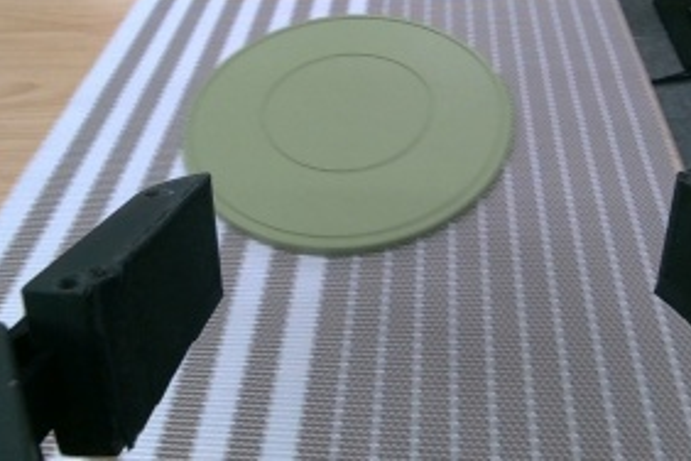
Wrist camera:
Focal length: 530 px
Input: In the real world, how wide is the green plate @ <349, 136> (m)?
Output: 0.155 m
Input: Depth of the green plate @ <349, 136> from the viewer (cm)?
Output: 25.4 cm
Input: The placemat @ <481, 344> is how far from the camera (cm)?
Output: 19.1 cm
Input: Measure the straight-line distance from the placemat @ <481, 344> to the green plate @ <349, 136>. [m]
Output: 0.113 m
